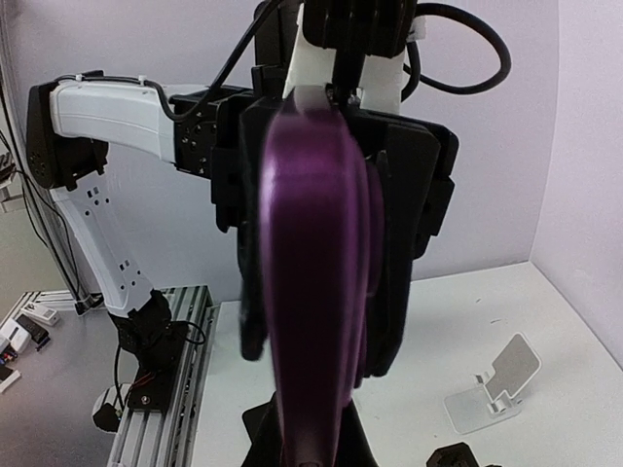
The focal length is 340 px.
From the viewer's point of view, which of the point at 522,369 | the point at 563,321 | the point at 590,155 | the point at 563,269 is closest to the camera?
the point at 522,369

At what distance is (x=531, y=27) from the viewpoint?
45.0 cm

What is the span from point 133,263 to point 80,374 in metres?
0.307

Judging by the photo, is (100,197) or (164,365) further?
(164,365)

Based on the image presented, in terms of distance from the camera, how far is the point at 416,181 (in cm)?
9.8

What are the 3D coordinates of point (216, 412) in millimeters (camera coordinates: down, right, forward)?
(267, -132, 443)

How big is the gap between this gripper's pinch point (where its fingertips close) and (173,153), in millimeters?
202

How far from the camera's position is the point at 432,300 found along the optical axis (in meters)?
0.613

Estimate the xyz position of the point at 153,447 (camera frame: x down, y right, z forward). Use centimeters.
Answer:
(30.2, -21.5, 37.5)

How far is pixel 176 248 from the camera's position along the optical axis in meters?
0.635

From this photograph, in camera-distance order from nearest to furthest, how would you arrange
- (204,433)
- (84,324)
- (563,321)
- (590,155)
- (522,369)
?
(522,369) → (204,433) → (590,155) → (563,321) → (84,324)

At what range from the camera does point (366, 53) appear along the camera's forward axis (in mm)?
99

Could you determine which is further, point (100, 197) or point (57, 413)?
point (57, 413)

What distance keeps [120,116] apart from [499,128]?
622 mm

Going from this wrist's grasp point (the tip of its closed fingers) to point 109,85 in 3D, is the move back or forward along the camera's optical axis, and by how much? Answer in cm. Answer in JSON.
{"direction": "forward", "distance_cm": 15.3}

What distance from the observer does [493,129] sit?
0.550 meters

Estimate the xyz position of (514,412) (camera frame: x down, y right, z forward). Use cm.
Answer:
(25.5, 30.1, 36.9)

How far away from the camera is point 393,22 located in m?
0.089

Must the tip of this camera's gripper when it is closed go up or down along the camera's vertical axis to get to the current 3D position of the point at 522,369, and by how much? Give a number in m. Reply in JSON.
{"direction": "down", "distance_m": 0.116}

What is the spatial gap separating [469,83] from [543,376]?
1.686ft

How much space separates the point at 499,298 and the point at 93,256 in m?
0.701

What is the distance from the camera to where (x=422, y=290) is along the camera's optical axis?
2.110ft

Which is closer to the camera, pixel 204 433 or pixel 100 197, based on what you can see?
pixel 100 197

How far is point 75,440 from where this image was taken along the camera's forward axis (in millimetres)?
371

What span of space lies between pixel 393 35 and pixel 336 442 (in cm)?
11.5

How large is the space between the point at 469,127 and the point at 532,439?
528 millimetres

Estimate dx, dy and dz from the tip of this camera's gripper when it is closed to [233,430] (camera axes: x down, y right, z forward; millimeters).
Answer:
(228, -101, 321)
